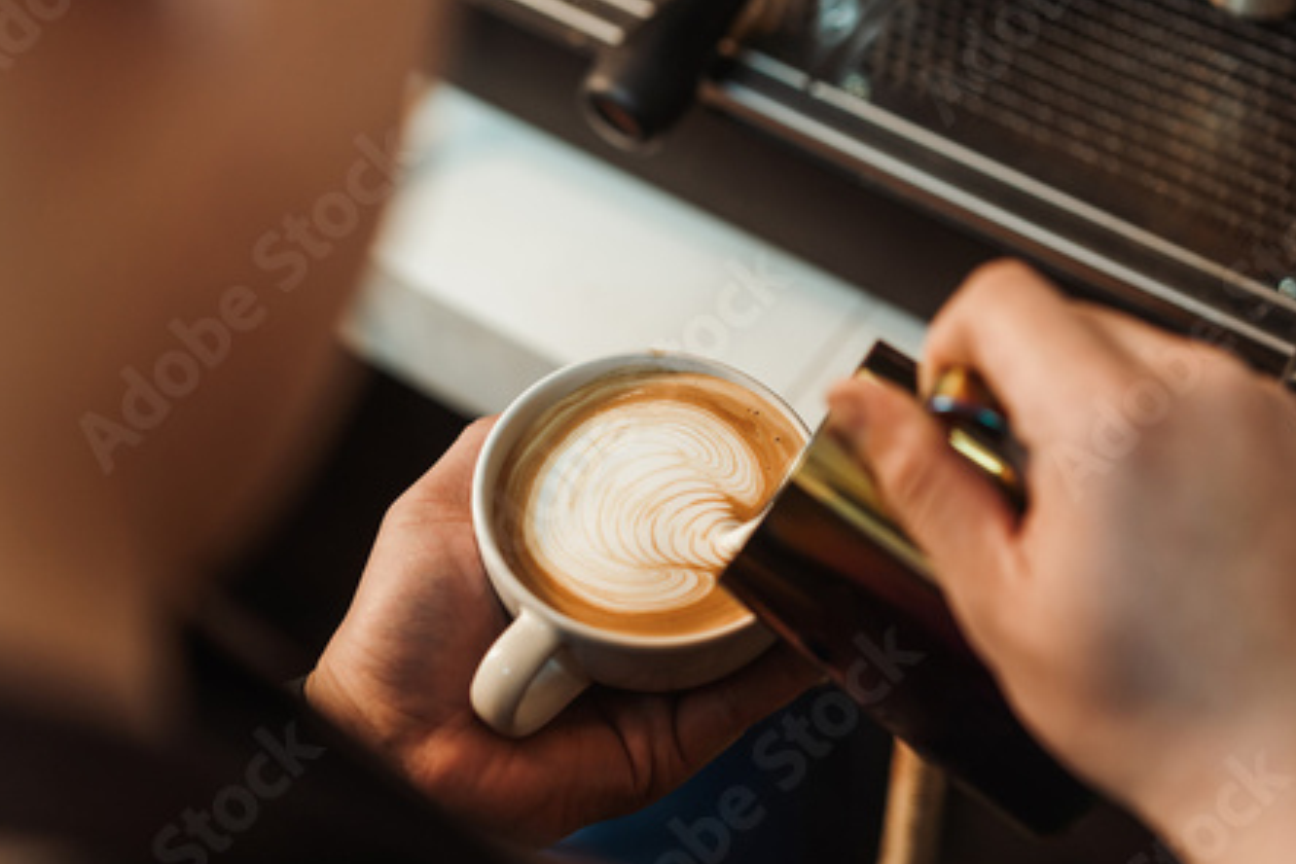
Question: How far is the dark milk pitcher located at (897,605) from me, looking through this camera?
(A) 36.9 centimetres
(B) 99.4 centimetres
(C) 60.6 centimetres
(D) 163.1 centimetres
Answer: C

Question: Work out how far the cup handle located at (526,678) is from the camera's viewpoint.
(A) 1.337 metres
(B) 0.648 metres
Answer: B

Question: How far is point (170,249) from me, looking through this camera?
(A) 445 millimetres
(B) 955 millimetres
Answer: A

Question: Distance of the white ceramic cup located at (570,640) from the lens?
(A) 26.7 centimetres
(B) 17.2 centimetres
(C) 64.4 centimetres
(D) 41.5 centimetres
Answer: C

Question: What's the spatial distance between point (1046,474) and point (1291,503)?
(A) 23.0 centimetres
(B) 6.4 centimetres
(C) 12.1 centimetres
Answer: B

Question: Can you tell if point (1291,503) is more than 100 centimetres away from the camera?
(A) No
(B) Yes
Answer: A

